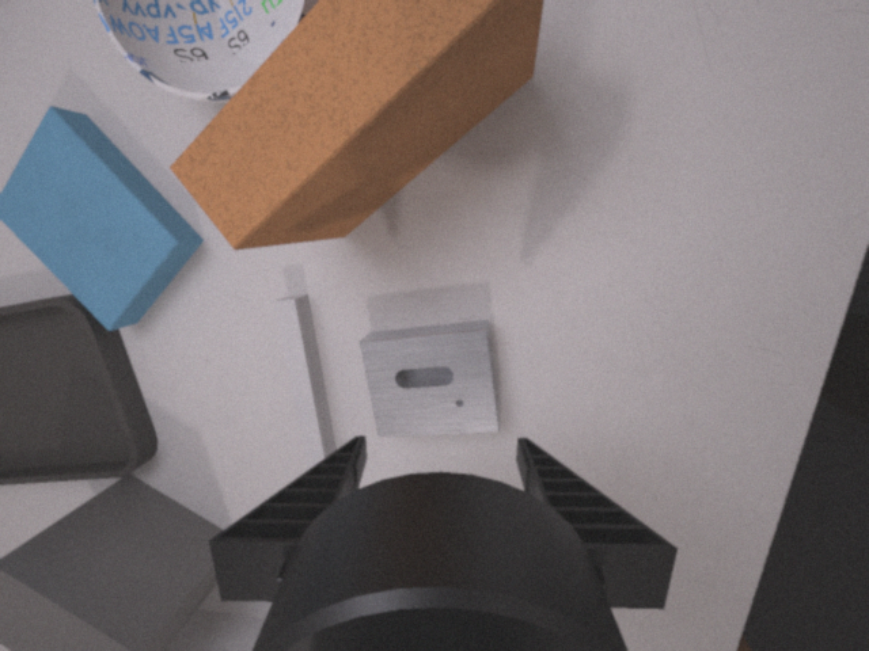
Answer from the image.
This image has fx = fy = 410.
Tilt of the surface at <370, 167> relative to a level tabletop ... 90 deg
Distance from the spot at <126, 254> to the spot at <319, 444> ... 16 centimeters
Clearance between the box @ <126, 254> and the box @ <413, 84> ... 8 centimeters
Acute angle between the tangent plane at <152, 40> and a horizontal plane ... 68 deg
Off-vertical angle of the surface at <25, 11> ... 90 deg
